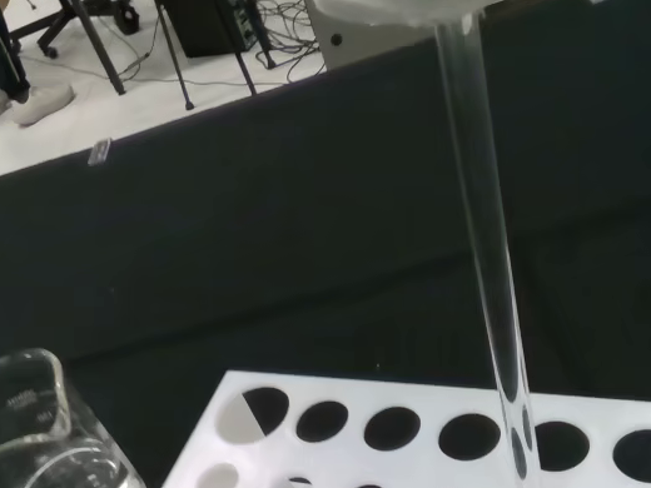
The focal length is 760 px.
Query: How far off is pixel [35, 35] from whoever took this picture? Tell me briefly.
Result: About 148.0 inches.
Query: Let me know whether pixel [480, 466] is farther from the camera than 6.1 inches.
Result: Yes
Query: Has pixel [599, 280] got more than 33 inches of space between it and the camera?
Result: No
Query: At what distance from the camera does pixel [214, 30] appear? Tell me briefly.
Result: About 114.7 inches from the camera.
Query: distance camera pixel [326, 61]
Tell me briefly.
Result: Depth: 87.7 inches.
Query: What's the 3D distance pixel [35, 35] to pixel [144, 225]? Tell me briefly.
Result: Best guess: 138.5 inches.
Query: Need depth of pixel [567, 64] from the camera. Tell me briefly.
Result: Estimated at 24.7 inches.
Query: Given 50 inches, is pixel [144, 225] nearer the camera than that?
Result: Yes
